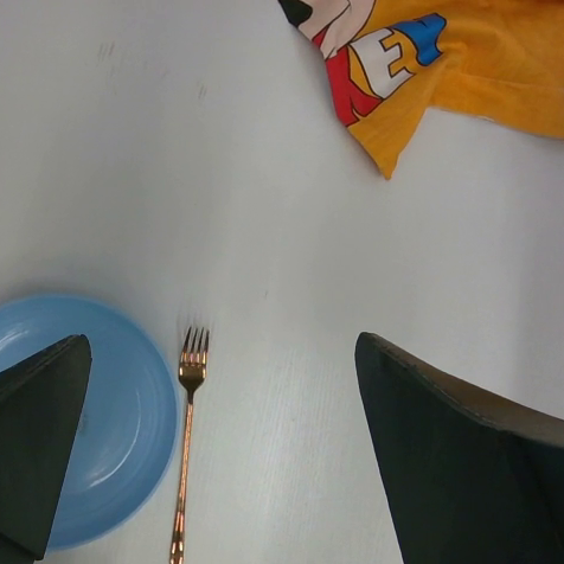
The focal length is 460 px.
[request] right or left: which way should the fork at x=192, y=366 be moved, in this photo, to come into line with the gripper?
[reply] Right.
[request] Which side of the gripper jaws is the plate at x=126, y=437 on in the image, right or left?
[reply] Left.
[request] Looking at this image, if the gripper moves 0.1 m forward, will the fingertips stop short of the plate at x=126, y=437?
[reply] No.
